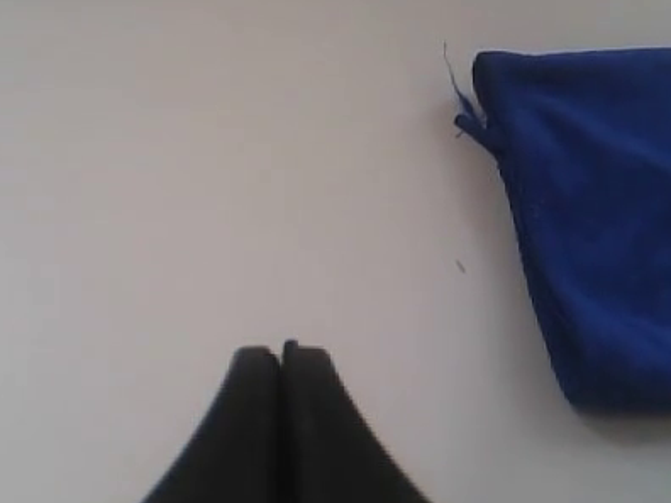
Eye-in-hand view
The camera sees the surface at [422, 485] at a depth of 12.2 inches.
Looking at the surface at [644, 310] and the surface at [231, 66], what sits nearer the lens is the surface at [644, 310].
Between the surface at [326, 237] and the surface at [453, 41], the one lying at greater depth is the surface at [453, 41].
